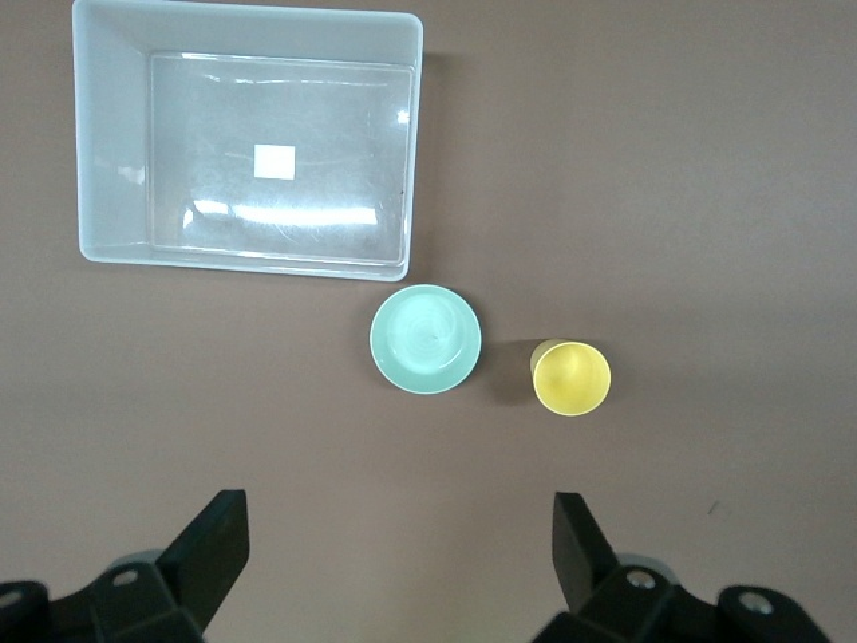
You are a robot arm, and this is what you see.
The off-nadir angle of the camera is 7°.
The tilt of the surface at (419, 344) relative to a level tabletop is 1°.
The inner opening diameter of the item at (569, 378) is 7cm.
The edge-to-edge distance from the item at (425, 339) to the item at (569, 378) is 5cm.
